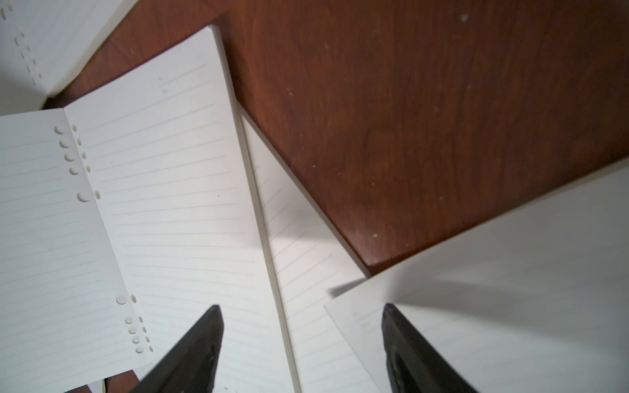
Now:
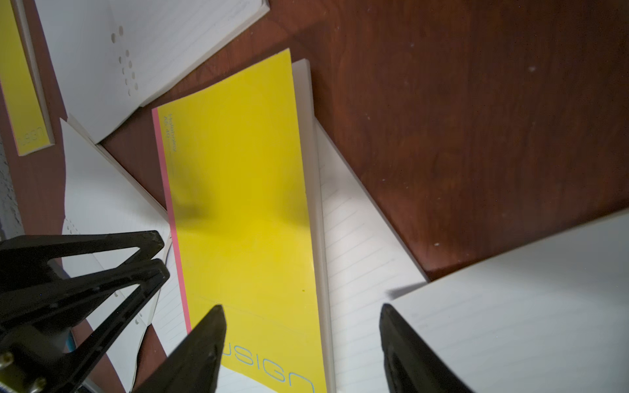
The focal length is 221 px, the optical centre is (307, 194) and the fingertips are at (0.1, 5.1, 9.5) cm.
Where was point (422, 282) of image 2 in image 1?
[361, 278]
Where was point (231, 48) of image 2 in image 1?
[135, 19]
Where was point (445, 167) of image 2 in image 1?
[376, 147]
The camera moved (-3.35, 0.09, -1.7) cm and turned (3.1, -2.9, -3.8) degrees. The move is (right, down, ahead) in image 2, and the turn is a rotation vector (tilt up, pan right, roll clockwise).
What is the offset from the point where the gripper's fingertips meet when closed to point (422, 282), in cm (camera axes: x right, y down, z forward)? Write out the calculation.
Same point in image 1: (361, 278)
Lens distortion: small
With the camera's turn undone = (361, 278) rotated by (-3.1, 2.9, 3.8) degrees = (368, 297)
Disparity in x = 368 - 422 = -54 px
Pixels from centre = 368 - 307 = 61 px
Depth = (focal length * move right - pixels from centre * move ahead) / disparity = (221 * (-3.35) - 61 * (-1.7)) / (-54) = (-740.35 - (-103.7)) / (-54) = -636.65 / (-54) = 11.8 cm
Right of the camera: about 6.2 cm
Down from the camera: about 4.4 cm
From the fingertips = (right, down, depth) - fingertips = (6.2, 4.4, 11.8) - (0.1, 5.1, 9.5) = (6.1, -0.7, 2.3) cm
Between the fingers? no
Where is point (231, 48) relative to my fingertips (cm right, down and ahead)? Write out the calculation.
Same point in image 1: (135, 19)
Lens distortion: small
With the camera's turn undone = (135, 19) rotated by (-3.1, 2.9, 3.8) degrees = (169, 34)
Disparity in x = 169 - 231 = -62 px
Pixels from centre = 169 - 307 = -138 px
Depth = (focal length * move right - pixels from centre * move ahead) / disparity = (221 * (-3.35) - (-138) * (-1.7)) / (-62) = (-740.35 - 234.6) / (-62) = -974.95 / (-62) = 15.7 cm
Right of the camera: about -5.4 cm
Down from the camera: about -9.7 cm
From the fingertips = (right, down, depth) - fingertips = (-5.4, -9.7, 15.7) - (0.1, 5.1, 9.5) = (-5.5, -14.8, 6.2) cm
Between the fingers? no
